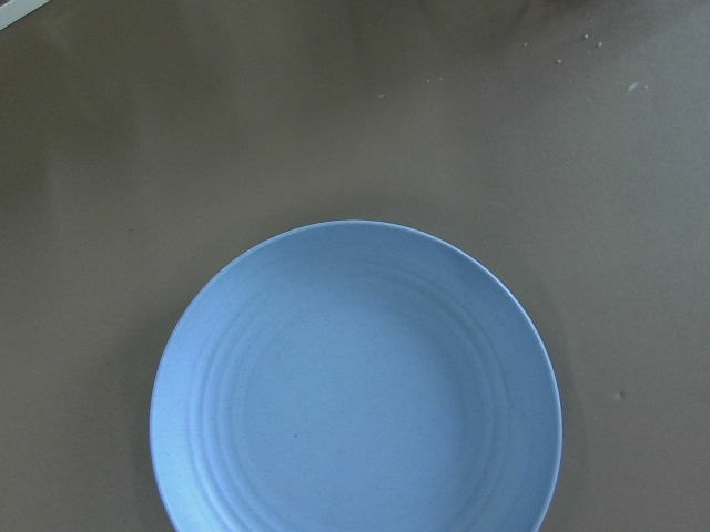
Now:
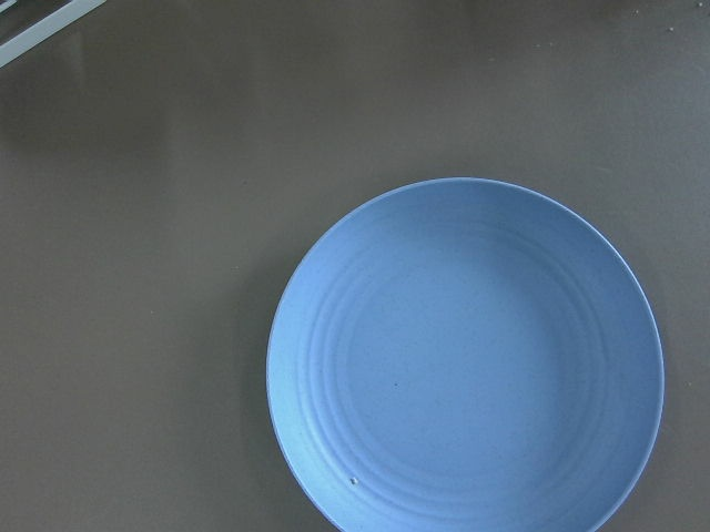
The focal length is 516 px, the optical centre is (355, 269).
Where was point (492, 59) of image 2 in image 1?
[383, 96]
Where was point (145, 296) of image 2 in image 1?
[29, 354]
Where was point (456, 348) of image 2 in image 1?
[356, 394]
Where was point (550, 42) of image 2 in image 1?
[441, 77]
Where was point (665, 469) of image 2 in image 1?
[573, 506]
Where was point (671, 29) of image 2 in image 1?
[559, 61]
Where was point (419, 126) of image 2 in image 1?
[313, 166]
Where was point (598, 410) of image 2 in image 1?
[501, 451]
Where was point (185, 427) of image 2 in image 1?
[74, 493]
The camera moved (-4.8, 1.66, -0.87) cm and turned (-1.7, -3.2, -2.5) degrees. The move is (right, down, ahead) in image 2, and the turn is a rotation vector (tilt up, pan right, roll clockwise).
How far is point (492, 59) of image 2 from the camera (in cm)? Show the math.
In image 1: (383, 96)
Lens distortion: small
With the camera's turn undone = (383, 96) rotated by (1.7, 3.2, 2.5) degrees = (420, 80)
Disparity in x = 420 - 492 = -72 px
Pixels from centre = 420 - 355 = 65 px
Depth = (focal length × move right - pixels from centre × move ahead) / disparity = (516 × (-4.8) - 65 × (-0.87)) / (-72) = (-2476.8 - (-56.55)) / (-72) = -2420.25 / (-72) = 33.6 cm
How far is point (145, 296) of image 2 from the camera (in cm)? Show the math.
In image 1: (29, 354)
Lens distortion: small
With the camera's turn undone = (29, 354) rotated by (1.7, 3.2, 2.5) degrees = (66, 323)
Disparity in x = 66 - 145 = -79 px
Pixels from centre = 66 - 355 = -289 px
Depth = (focal length × move right - pixels from centre × move ahead) / disparity = (516 × (-4.8) - (-289) × (-0.87)) / (-79) = (-2476.8 - 251.43) / (-79) = -2728.23 / (-79) = 34.5 cm
